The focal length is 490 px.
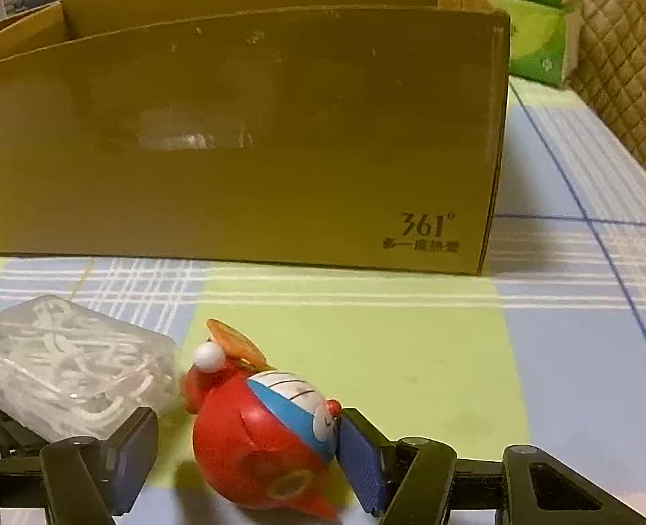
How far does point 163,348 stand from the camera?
17.8 cm

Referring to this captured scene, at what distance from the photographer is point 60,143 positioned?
215mm

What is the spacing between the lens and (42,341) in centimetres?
17.0

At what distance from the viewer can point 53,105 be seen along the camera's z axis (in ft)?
0.658

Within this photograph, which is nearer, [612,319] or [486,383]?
[486,383]

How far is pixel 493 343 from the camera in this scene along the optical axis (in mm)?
207

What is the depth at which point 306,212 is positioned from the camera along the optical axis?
228mm

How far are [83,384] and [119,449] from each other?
0.074 m

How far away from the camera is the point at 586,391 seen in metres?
0.183

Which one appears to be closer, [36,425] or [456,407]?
[36,425]

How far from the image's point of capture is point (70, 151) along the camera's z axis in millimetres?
218

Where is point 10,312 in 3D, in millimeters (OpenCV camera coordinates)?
(-133, 20, 183)

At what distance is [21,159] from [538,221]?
289 mm

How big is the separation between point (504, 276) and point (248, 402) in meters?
0.163

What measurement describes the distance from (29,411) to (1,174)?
5.98 inches

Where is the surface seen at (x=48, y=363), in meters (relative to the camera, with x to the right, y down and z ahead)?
(-0.100, 0.036, 0.160)

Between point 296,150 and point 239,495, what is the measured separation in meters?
0.139

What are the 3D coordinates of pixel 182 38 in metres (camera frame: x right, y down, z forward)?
(-0.052, -0.089, 0.176)

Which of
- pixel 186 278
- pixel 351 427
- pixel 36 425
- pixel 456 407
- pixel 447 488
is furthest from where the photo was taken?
pixel 186 278

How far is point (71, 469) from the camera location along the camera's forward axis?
7.4 cm

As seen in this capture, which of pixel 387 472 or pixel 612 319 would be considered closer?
pixel 387 472

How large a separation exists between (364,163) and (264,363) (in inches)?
3.88

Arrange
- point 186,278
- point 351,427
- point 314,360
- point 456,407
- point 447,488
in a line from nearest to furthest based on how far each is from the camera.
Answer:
point 447,488 < point 351,427 < point 456,407 < point 314,360 < point 186,278
